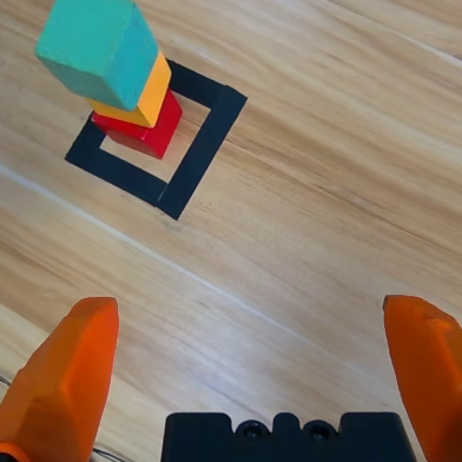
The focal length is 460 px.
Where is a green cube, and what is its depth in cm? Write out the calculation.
Location: (98, 46)
Edge pixels: (46, 24), (152, 66)
Size in the image = √((152 − 46)² + (66 − 24)²) = 114 px
Physical size ≈ 5.6 cm
Depth = focal length × physical size ÷ size in the image = 460 × 5.6 ÷ 114 = 22.6 cm
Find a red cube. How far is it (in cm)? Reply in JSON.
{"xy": [147, 140], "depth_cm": 30.4}
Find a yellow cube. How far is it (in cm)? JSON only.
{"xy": [145, 114], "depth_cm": 27.5}
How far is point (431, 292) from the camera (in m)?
0.31
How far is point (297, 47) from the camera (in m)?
0.33
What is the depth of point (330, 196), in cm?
31.9
